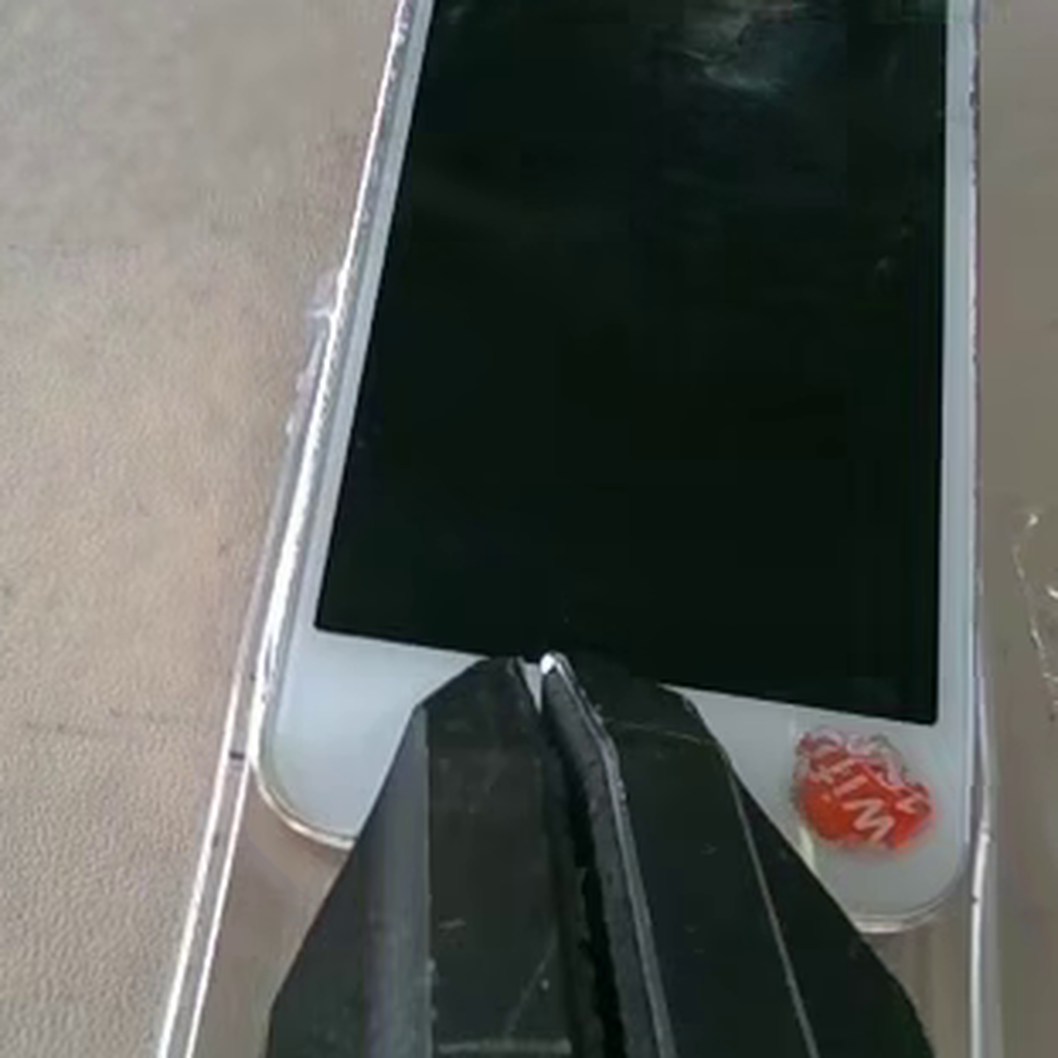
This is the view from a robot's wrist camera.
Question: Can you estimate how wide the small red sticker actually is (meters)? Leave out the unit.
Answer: 0.011

